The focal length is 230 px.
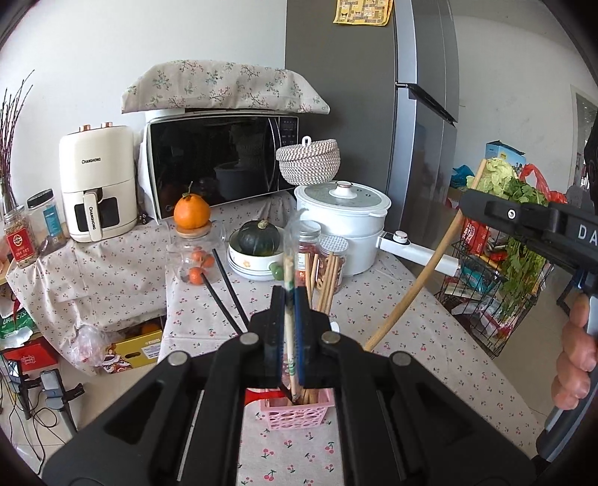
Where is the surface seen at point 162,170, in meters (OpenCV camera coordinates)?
(-0.296, -0.153, 0.467)

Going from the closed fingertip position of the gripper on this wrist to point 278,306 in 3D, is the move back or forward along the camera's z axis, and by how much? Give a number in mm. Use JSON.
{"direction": "back", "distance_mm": 30}

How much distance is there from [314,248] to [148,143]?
43.7cm

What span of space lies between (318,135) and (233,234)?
0.55m

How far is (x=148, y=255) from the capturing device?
0.55 meters

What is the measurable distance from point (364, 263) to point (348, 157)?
0.42 metres

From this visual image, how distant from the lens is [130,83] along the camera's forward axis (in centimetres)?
50.8

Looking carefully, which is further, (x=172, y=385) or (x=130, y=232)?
(x=130, y=232)

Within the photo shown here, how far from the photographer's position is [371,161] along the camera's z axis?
2.301ft

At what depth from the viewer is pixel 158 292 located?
0.58 m

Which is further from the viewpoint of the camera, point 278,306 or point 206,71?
point 206,71

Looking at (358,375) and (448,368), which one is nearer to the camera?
(358,375)

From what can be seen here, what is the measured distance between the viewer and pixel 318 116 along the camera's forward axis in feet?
2.64

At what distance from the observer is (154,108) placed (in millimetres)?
356

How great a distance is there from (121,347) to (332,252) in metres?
0.65

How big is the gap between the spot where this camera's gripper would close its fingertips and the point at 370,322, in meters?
0.35

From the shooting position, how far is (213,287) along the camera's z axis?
48.1 cm

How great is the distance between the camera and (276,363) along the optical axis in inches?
2.75

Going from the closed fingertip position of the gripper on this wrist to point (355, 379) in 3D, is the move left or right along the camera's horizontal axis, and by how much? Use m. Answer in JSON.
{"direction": "right", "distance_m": 0.020}

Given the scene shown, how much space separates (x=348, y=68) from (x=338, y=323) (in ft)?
2.59

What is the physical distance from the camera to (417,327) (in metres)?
0.38

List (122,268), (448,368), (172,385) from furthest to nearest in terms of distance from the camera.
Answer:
(122,268), (448,368), (172,385)

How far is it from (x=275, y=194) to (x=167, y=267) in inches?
16.63

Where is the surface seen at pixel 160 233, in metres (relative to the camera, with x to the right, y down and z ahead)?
(-0.347, -0.004, 0.555)

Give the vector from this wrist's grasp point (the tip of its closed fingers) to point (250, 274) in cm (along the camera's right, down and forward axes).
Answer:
(-8.4, 4.9, 35.8)

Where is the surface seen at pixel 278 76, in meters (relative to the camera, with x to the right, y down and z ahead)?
(-0.030, -0.446, 0.534)

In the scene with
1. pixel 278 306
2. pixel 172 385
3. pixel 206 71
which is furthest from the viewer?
pixel 206 71
